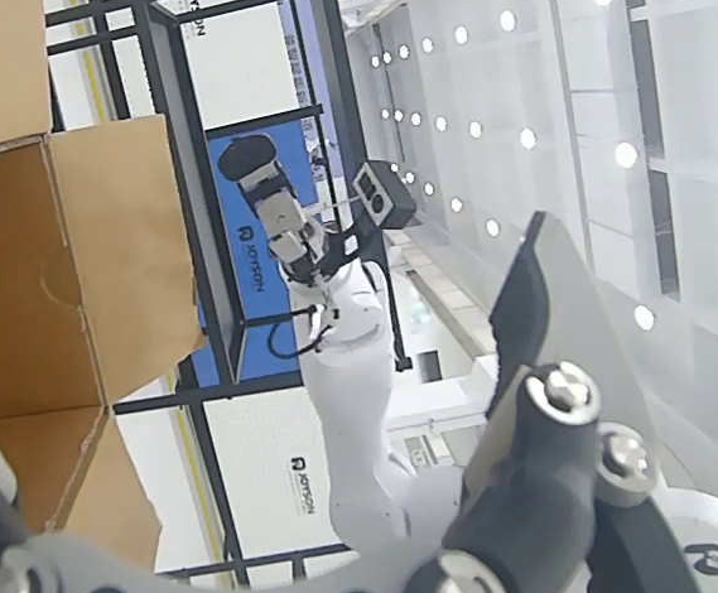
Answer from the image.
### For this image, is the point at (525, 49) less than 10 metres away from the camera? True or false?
True.

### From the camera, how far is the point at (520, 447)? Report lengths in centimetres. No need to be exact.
8 centimetres.

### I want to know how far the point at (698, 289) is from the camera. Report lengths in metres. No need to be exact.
4.95 metres.

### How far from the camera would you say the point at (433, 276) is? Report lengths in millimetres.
6857 millimetres.

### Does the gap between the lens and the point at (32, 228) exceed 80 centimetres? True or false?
False.

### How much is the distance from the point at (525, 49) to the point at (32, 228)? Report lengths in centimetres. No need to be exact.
588 centimetres.

